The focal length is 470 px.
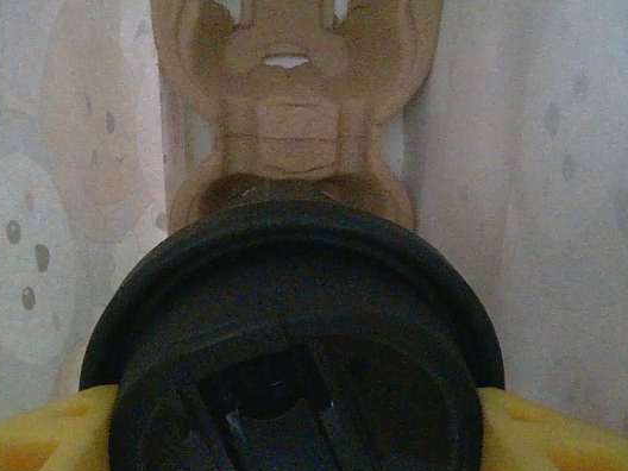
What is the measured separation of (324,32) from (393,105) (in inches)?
2.16

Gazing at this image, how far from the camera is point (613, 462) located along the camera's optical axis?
0.07 m

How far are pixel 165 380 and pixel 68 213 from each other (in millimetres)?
75

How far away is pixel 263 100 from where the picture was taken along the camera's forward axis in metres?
0.19

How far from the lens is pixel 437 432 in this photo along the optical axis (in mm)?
80

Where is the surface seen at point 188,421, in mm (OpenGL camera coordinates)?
(-20, -30, -74)

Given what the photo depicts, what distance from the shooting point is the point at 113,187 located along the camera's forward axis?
0.490ft

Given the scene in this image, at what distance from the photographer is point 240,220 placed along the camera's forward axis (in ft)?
0.28

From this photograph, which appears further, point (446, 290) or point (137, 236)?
point (137, 236)

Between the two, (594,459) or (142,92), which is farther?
(142,92)

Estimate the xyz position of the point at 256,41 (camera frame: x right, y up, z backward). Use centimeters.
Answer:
(-2.5, 8.5, -20.5)

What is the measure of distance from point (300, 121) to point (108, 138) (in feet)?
0.24

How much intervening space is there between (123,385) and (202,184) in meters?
0.12

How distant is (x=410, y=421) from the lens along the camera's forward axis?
7.9cm

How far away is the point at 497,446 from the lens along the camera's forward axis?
0.256 feet

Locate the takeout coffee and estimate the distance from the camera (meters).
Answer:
(295, 366), 0.075 meters

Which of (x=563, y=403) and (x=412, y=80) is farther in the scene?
(x=412, y=80)

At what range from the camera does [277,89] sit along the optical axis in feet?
0.63
